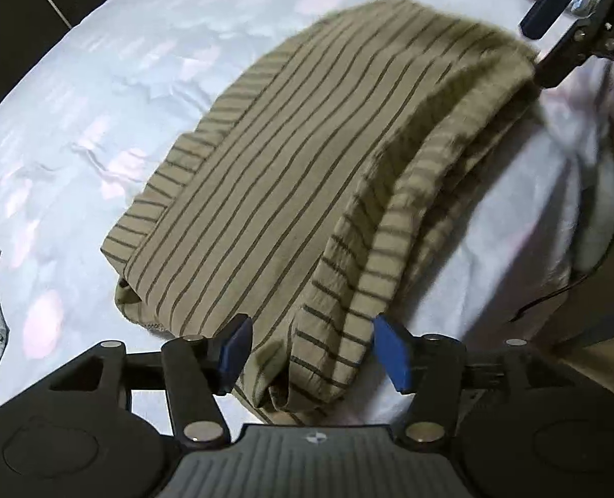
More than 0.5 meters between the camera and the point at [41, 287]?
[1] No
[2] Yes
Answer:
1
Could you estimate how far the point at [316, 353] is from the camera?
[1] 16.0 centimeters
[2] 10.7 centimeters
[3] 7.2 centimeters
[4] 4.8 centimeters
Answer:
1
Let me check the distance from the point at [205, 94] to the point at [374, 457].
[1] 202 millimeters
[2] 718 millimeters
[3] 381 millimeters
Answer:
3
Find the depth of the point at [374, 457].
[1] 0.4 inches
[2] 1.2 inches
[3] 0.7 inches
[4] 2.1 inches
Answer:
4
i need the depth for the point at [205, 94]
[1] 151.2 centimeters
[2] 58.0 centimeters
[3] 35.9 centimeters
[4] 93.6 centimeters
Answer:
3
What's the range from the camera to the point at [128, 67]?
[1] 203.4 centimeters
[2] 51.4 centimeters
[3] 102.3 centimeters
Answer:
2
